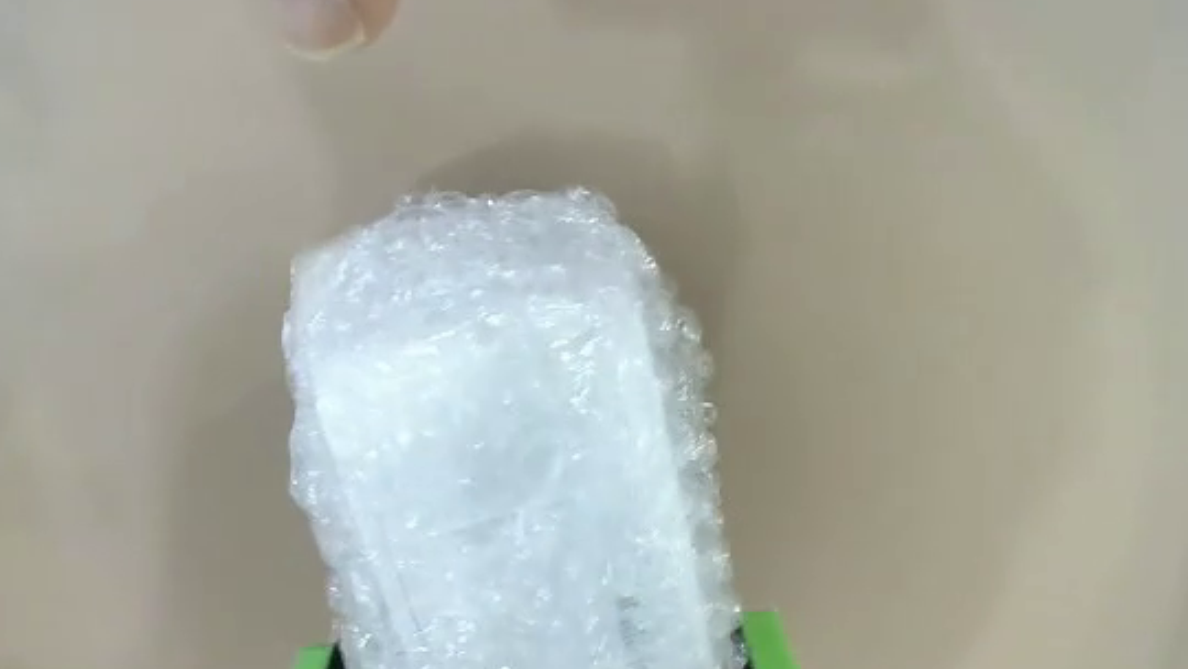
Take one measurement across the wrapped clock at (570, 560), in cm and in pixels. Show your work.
Actual size ≈ 5.9 cm
Edges: (331, 592), (723, 540)
Apparent size = √((723 − 331)² + (592 − 540)²) = 395 px
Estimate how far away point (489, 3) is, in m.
0.16
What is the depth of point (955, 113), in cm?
15.1
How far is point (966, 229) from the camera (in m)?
0.16
